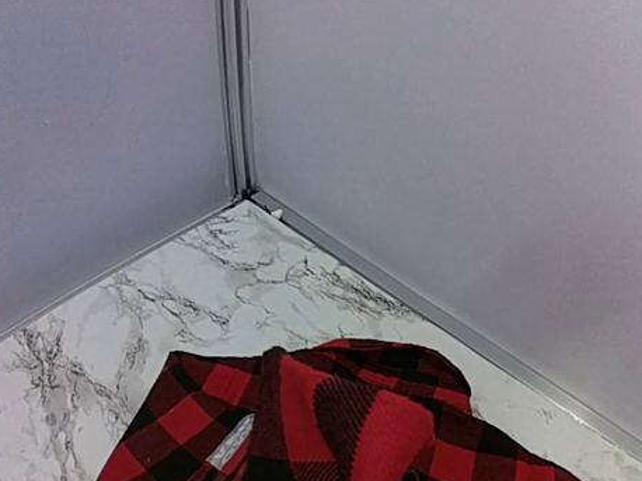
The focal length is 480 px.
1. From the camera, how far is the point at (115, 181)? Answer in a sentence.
The distance between the lens and the point at (115, 181) is 22.9 inches.
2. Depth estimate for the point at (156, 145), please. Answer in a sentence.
The distance from the camera to the point at (156, 145) is 23.8 inches.
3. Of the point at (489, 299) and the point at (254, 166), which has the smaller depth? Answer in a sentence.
Comparing the point at (489, 299) and the point at (254, 166), the smaller distance from the camera belongs to the point at (489, 299).
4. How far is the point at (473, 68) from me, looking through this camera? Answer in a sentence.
The range from the camera to the point at (473, 68) is 15.0 inches.
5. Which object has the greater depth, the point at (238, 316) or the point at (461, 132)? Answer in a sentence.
Depth comparison of the point at (238, 316) and the point at (461, 132): the farther is the point at (238, 316).
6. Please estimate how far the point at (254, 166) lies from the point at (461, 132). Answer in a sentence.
The point at (461, 132) lies at a distance from the point at (254, 166) of about 14.5 inches.
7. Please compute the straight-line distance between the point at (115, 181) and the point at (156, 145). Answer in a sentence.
The estimated distance from the point at (156, 145) to the point at (115, 181) is 2.8 inches.
